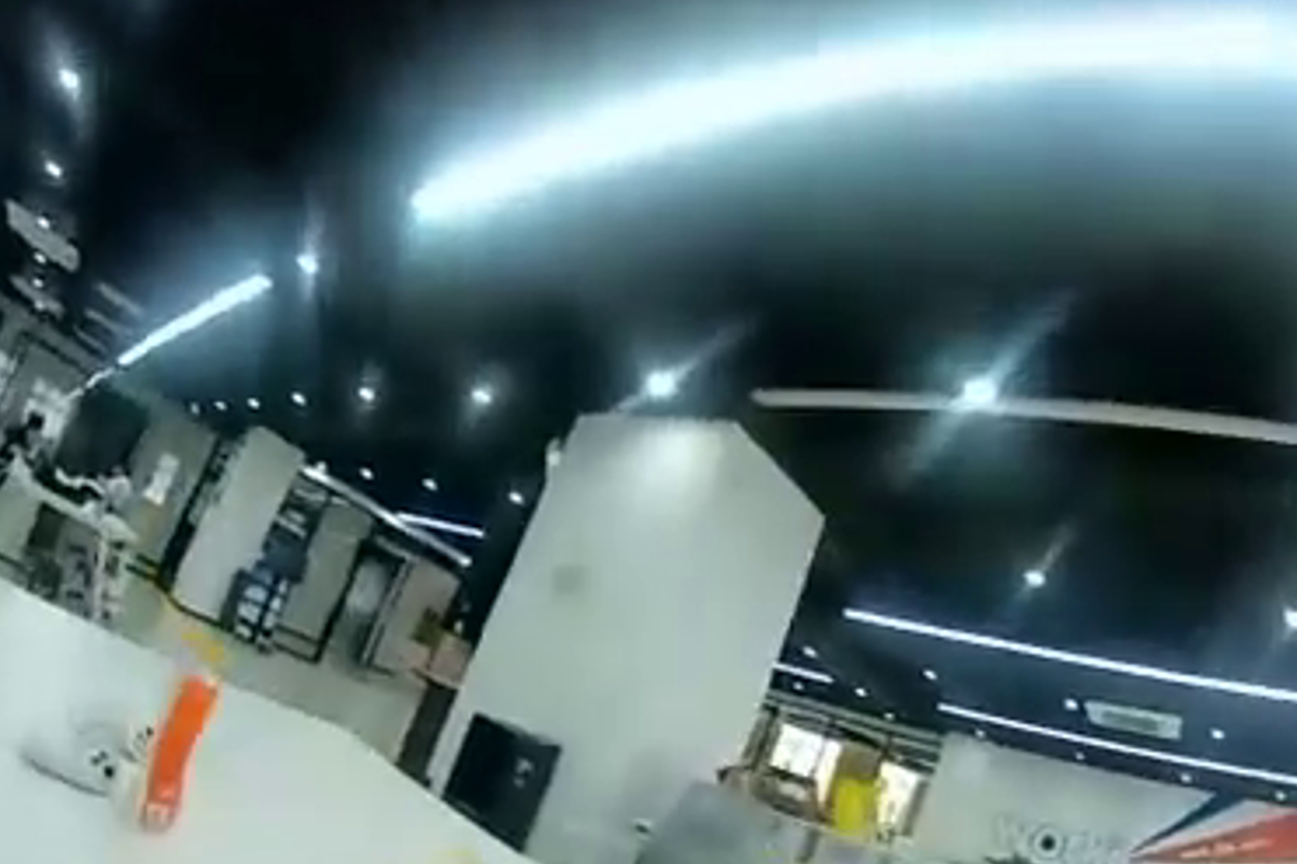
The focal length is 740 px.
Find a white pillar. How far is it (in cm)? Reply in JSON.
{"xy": [651, 589], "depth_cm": 332.5}
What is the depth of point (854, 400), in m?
3.158
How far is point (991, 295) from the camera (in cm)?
242.6
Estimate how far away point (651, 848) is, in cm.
247.4
